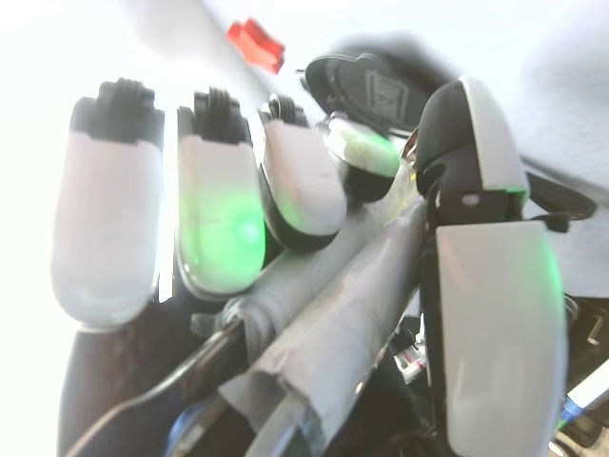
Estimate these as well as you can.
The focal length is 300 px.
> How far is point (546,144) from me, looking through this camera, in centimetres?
22.0 centimetres
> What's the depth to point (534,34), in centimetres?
15.2 centimetres
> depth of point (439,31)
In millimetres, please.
183 millimetres
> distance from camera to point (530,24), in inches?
5.8 inches
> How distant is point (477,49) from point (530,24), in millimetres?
35 millimetres
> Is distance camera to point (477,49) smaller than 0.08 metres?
no
